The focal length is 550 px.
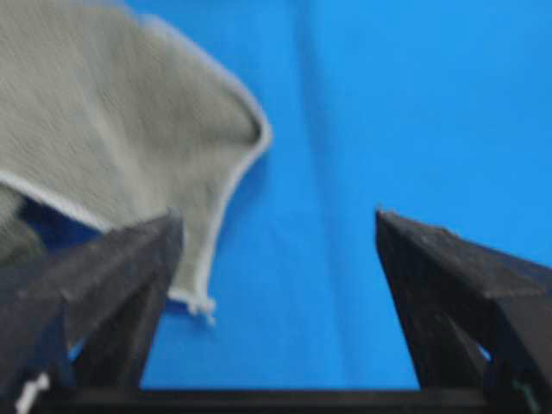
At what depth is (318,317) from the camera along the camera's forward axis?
0.751ft

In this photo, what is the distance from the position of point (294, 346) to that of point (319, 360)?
0.038 ft

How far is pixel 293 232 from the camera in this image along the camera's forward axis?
24.1cm

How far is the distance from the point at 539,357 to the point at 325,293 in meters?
0.163

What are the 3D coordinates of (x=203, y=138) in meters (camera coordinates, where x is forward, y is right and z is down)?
(0.236, -0.027, -0.028)

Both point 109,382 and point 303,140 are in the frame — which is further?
point 303,140

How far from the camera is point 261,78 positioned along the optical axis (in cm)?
26.8

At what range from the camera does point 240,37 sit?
0.275 m

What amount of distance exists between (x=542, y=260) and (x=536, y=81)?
0.318 feet

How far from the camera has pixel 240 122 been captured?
0.241 metres

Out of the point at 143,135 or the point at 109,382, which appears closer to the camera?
the point at 109,382

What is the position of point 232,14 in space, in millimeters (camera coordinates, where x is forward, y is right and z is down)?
(279, -17, -96)

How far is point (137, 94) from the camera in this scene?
0.232 m

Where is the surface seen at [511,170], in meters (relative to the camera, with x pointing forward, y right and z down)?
(0.265, 0.119, -0.016)

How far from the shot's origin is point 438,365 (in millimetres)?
118

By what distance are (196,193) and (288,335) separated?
0.231ft

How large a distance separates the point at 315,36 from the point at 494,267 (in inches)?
8.15

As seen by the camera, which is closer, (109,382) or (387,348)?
(109,382)

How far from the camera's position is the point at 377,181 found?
25.5cm

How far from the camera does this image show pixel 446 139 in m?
0.267

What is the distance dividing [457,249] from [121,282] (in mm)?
65
